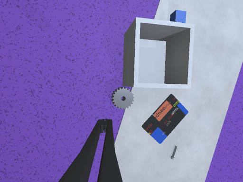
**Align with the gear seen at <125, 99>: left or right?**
right

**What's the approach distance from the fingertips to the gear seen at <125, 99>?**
approximately 11.2 cm

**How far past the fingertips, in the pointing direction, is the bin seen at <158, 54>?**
approximately 14.5 cm

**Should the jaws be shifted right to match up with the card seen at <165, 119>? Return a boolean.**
true

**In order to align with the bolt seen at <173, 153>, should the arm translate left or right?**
right

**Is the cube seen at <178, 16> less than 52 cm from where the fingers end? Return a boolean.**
true

